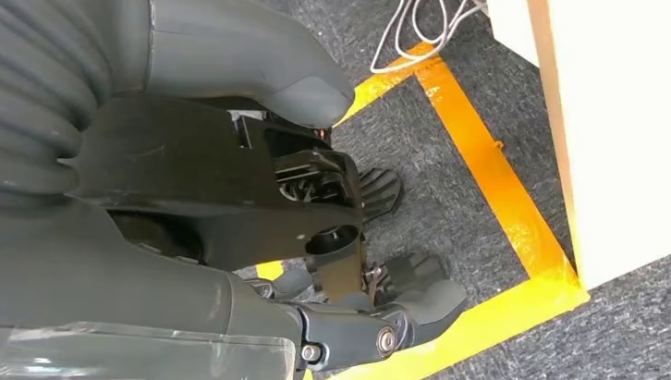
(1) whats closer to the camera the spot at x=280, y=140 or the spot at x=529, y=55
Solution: the spot at x=280, y=140
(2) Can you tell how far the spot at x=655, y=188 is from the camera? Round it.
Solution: 26 centimeters, roughly.
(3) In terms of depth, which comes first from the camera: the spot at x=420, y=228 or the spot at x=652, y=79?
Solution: Should be the spot at x=652, y=79.
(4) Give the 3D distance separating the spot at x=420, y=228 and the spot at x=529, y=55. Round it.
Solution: Around 37 centimeters.
